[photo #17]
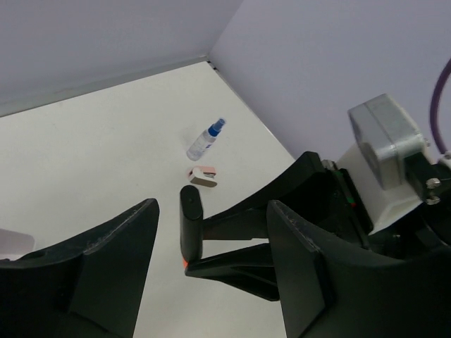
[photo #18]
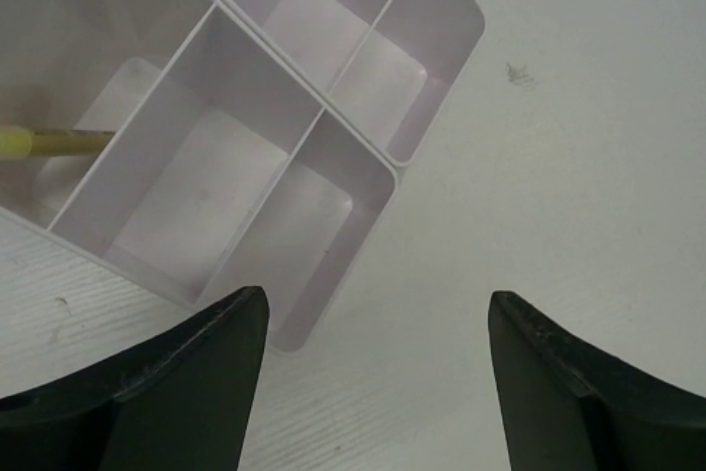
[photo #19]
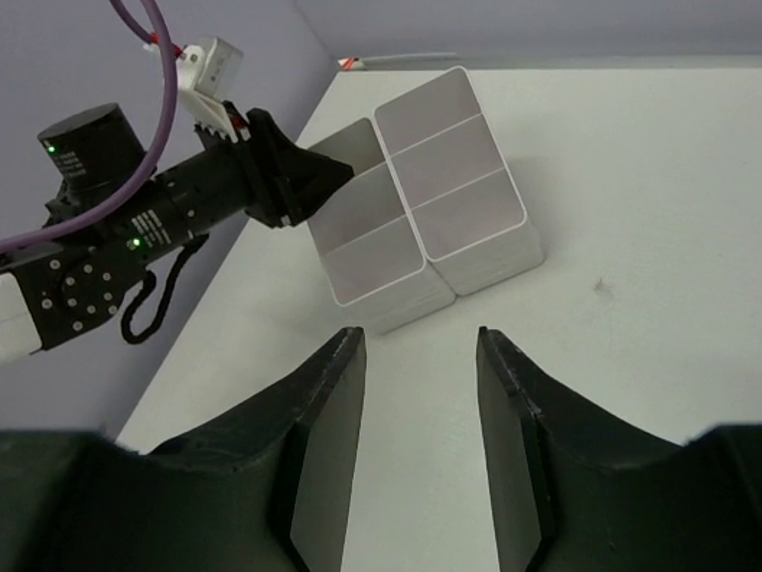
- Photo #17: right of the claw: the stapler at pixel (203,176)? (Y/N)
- N
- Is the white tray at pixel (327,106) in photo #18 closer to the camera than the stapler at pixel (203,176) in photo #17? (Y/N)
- Y
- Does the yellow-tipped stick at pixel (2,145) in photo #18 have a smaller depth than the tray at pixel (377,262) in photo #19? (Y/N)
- Y
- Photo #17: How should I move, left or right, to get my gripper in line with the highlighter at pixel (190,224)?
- Left
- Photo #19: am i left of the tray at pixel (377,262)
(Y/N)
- N
